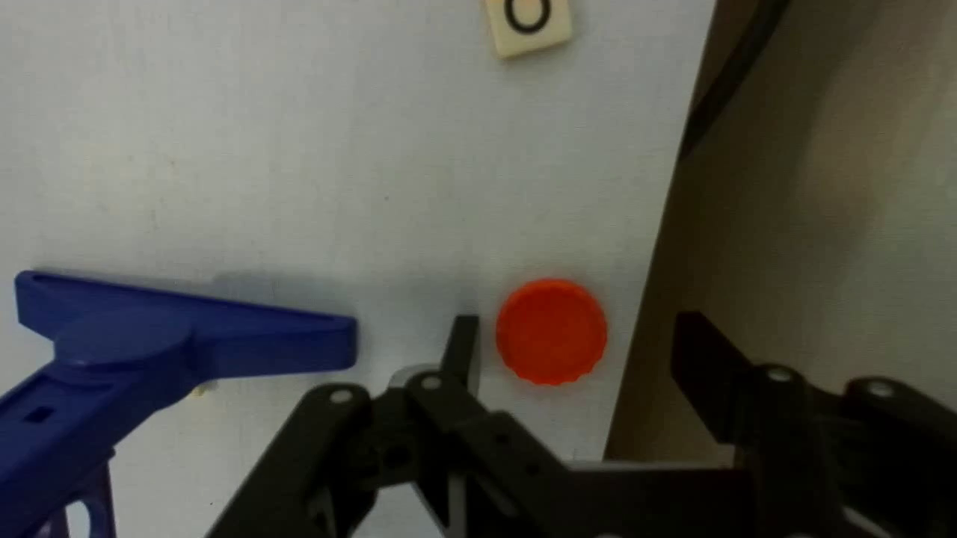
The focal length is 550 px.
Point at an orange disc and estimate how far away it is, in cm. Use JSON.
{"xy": [549, 327], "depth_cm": 15.5}
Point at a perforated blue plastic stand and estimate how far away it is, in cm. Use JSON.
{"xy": [147, 342], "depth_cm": 13.4}
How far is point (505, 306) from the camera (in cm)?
15.7
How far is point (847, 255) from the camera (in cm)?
17.7
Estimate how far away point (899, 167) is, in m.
0.162
